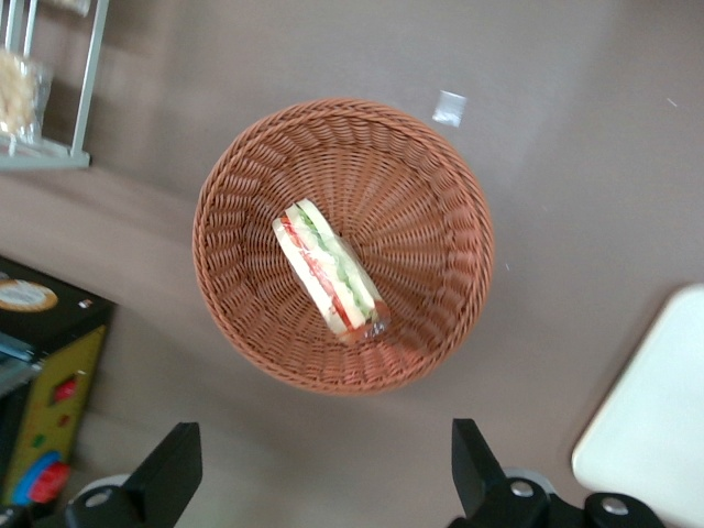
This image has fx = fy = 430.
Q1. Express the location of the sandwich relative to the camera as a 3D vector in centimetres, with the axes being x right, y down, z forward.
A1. (-2.2, 0.1, 37.9)

